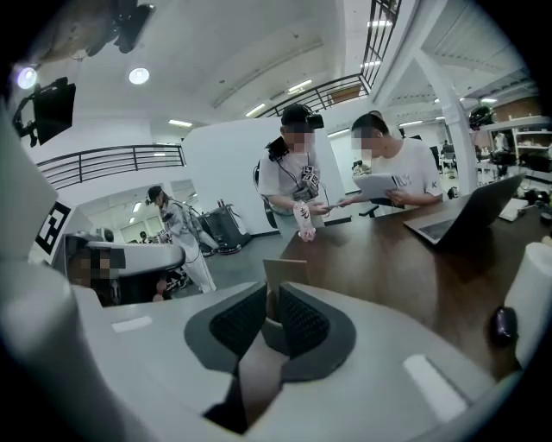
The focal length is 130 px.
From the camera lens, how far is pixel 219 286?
6.018 feet

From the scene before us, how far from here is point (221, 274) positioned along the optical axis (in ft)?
7.07

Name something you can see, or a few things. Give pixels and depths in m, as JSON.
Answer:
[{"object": "pink bottle", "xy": [304, 220], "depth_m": 0.554}]

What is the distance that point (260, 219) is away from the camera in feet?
10.79

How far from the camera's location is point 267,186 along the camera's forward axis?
2.700 ft

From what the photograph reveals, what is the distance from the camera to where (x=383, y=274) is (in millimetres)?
250

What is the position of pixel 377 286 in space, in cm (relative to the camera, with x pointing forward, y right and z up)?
(23.2, 23.4, -15.4)

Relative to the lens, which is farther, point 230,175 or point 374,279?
point 230,175

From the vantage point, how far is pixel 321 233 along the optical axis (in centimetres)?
62.0

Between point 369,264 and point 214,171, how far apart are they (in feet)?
12.57

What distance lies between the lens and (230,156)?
2994 millimetres

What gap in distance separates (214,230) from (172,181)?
88.24 inches

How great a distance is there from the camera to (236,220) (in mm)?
3186

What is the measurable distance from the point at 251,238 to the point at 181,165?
140.77 inches

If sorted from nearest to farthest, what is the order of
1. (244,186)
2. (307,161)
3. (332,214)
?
(307,161)
(332,214)
(244,186)

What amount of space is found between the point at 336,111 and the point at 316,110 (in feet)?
2.13

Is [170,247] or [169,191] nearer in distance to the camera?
[170,247]

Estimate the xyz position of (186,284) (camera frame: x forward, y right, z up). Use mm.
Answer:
(2082, -1693, -1269)
